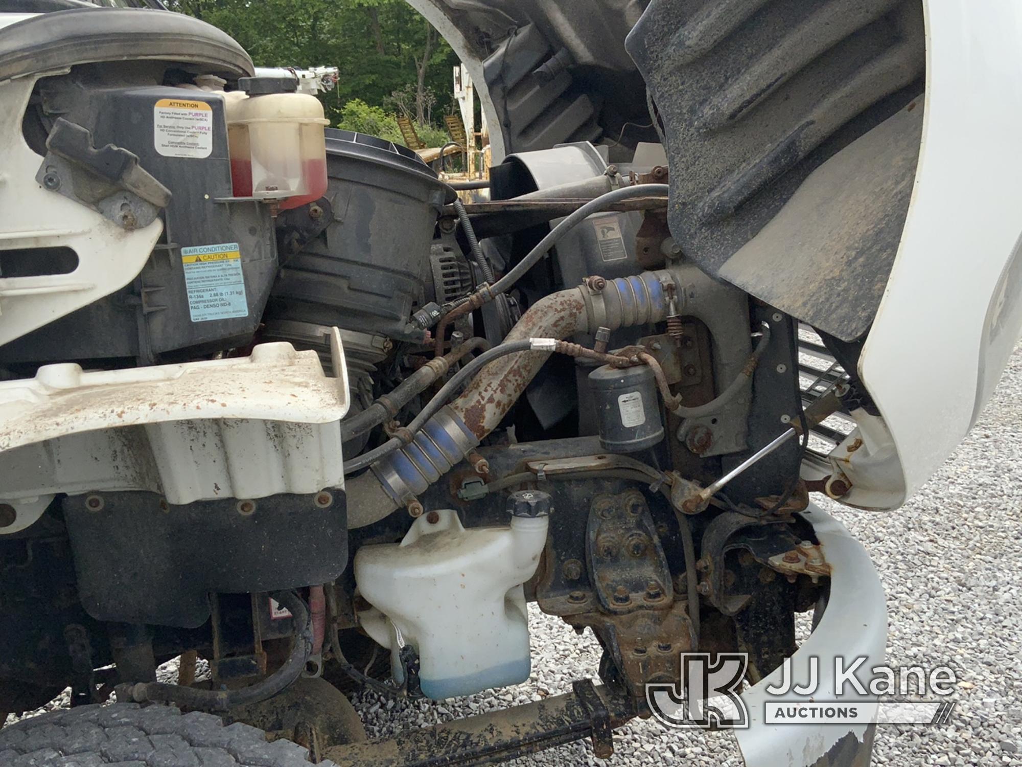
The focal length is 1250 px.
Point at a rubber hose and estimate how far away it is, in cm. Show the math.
Pixel: (438, 402)
Opposite edges: (346, 473), (526, 338)
Apparent size = sqrt((526 - 346)^2 + (473 - 338)^2) = 225 px
Actual size: about 34.9 cm
Depth = focal length * actual size / apparent size = 1250 * 34.9 / 225 = 193.9 cm
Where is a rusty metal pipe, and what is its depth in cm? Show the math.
Pixel: (498, 387)
Opposite edges: (348, 510), (664, 271)
Apparent size = sqrt((664 - 348)^2 + (510 - 271)^2) = 396 px
Actual size: about 63.0 cm
Depth = focal length * actual size / apparent size = 1250 * 63.0 / 396 = 198.9 cm
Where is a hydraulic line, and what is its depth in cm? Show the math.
Pixel: (543, 249)
Opposite edges: (435, 329), (664, 184)
Apparent size = sqrt((664 - 435)^2 + (329 - 184)^2) = 271 px
Actual size: about 44.4 cm
Depth = focal length * actual size / apparent size = 1250 * 44.4 / 271 = 204.8 cm
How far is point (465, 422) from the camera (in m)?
1.969
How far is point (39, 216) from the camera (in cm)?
162.9
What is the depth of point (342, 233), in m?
1.918
